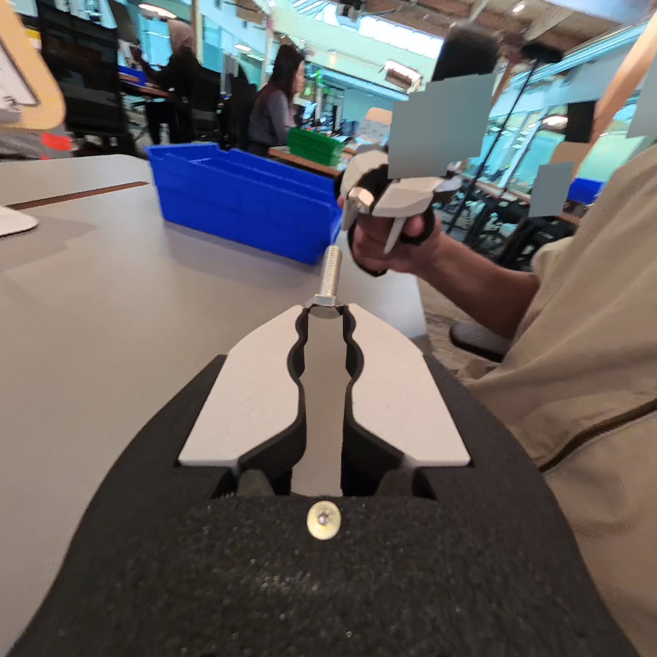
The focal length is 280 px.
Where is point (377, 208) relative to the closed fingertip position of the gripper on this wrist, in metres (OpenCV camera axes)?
(0.034, -0.070, 0.039)

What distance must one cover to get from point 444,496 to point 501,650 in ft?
0.070

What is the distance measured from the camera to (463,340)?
0.491 metres

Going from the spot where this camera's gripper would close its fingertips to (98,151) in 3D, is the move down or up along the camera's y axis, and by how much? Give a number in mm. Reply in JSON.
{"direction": "up", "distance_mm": 1686}

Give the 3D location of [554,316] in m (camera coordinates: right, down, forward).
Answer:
(0.251, -0.013, 0.306)

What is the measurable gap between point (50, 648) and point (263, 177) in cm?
65.1

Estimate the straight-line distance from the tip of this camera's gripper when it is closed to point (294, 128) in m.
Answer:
1.827

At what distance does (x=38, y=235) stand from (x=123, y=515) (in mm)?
450

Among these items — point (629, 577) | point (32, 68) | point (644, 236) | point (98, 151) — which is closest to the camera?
point (629, 577)

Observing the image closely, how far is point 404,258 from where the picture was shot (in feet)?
1.036

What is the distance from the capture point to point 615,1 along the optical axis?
2.671m

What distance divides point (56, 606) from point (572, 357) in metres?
0.359

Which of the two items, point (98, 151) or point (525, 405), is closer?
point (525, 405)

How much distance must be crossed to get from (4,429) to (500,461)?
0.865 feet

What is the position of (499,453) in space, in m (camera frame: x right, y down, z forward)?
(0.040, 0.029, 0.064)

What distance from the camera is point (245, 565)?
0.044 meters

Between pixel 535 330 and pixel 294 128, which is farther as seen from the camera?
pixel 294 128

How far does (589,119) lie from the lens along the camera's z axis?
5.593ft

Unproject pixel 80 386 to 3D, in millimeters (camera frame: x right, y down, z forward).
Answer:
(-182, 42, 203)

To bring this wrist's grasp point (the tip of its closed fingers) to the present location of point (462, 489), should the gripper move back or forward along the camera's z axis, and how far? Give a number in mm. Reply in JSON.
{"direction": "back", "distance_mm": 86}

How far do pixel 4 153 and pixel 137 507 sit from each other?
3.934 meters

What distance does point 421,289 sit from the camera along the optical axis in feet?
7.706

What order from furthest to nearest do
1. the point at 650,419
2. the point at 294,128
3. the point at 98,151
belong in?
the point at 98,151 > the point at 294,128 > the point at 650,419

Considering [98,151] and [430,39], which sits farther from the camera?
[430,39]

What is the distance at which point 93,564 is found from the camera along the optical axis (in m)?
0.047

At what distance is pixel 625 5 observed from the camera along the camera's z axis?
8.745 feet

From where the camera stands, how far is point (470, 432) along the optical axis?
2.71 inches
